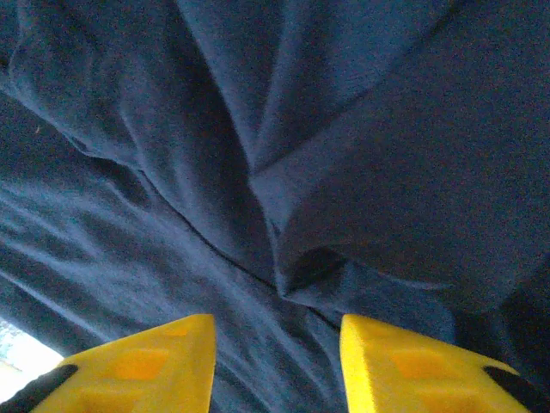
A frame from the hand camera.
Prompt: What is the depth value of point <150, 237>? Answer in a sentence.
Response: Its depth is about 14.7 cm.

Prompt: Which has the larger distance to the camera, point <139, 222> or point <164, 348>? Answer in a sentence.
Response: It would be point <139, 222>.

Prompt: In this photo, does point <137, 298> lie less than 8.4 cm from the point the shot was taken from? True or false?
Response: false

